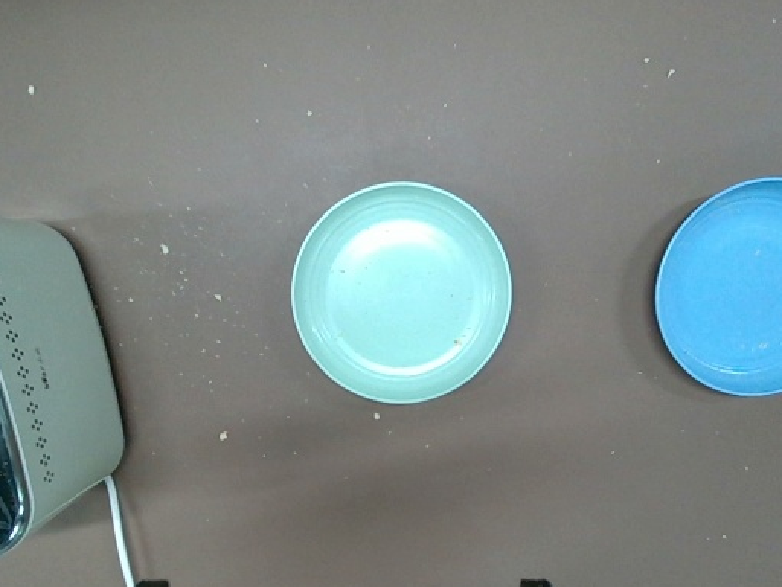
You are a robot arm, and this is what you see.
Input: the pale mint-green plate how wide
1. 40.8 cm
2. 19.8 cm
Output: 2.
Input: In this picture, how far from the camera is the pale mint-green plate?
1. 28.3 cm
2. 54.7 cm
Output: 2.
